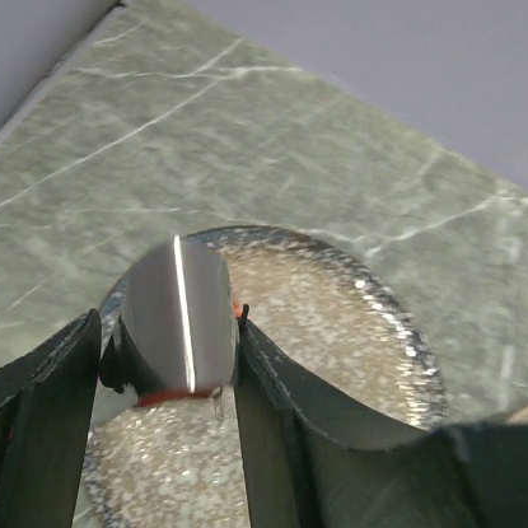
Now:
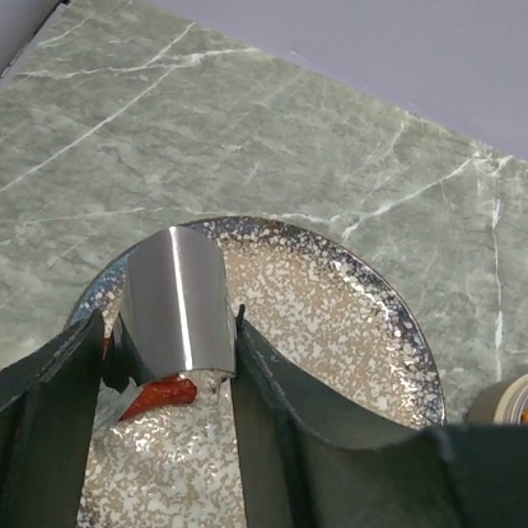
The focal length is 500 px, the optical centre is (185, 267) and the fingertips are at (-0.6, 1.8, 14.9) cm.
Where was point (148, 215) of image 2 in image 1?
[182, 216]
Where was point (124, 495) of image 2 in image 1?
[137, 477]
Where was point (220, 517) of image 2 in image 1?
[225, 508]
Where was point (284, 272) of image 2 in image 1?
[307, 284]
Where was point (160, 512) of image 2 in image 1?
[170, 497]
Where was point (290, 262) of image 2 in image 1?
[314, 276]
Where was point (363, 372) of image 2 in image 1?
[373, 387]
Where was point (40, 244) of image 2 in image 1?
[78, 233]
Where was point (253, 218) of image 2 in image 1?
[283, 229]
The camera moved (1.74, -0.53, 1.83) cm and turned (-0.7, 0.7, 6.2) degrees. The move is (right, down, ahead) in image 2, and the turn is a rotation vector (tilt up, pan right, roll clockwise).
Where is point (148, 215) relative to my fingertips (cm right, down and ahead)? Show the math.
Same point in image 1: (182, 216)
Lens distortion: small
Without the rotation = (182, 216) rotated by (0.7, -0.7, -6.2) degrees = (170, 211)
Parallax in x = 170 − 148 = 22 px
Pixels from centre = 170 − 185 = -15 px
Depth = (focal length × move right − pixels from centre × move ahead) / parallax = (500 × 1.74 − (-15) × 1.83) / 22 = (870 − (-27.45)) / 22 = 897.45 / 22 = 40.8 cm
Right of the camera = (x − centre x) × depth / focal length = (148 − 185) × 40.8 / 500 = -3.0 cm
Down from the camera = (y − centre y) × depth / focal length = (215 − 267) × 40.8 / 500 = -4.2 cm
From the fingertips = (right, down, depth) − fingertips = (-3.0, -4.2, 40.8) − (-0.6, 1.8, 14.9) = (-2.4, -6.0, 25.9) cm
Would closing now pinch that exact spot? no
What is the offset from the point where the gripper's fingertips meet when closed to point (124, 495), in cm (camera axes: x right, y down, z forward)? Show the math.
Same point in image 1: (137, 477)
Lens distortion: small
Without the rotation = (137, 477) rotated by (0.7, -0.7, -6.2) degrees = (154, 474)
Parallax in x = 154 − 124 = 30 px
Pixels from centre = 154 − 185 = -31 px
Depth = (focal length × move right − pixels from centre × move ahead) / parallax = (500 × 1.74 − (-31) × 1.83) / 30 = (870 − (-56.73)) / 30 = 926.73 / 30 = 30.9 cm
Right of the camera = (x − centre x) × depth / focal length = (124 − 185) × 30.9 / 500 = -3.8 cm
Down from the camera = (y − centre y) × depth / focal length = (495 − 267) × 30.9 / 500 = 14.1 cm
From the fingertips = (right, down, depth) − fingertips = (-3.8, 14.1, 30.9) − (-0.6, 1.8, 14.9) = (-3.2, 12.3, 16.0) cm
Would closing now pinch that exact spot? no
